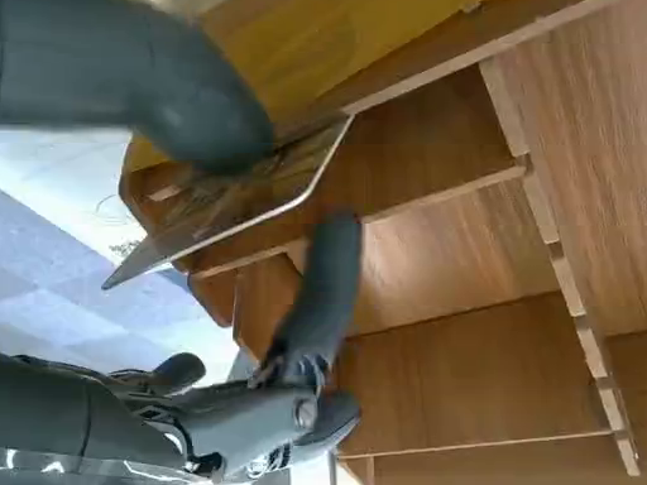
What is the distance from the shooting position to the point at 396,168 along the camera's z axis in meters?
0.143

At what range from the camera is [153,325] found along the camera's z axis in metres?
2.402

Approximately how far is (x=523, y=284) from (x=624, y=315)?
0.037 metres

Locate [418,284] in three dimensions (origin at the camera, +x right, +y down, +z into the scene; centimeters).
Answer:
(3.6, 1.6, 21.5)

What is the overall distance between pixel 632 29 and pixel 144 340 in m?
2.656

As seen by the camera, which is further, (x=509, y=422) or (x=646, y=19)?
(x=509, y=422)

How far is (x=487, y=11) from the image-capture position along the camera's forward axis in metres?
0.118

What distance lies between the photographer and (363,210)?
14.2cm

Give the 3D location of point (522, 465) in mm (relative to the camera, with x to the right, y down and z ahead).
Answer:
(73, 83, 208)

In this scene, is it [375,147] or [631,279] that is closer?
[375,147]

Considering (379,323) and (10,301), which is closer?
(379,323)

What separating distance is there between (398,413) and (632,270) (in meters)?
0.095

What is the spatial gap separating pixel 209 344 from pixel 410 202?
8.524 ft

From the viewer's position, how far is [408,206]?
0.138 meters

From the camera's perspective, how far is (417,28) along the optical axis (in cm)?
12.4

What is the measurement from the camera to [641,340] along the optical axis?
20.8cm

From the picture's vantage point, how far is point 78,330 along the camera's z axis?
2.464 meters
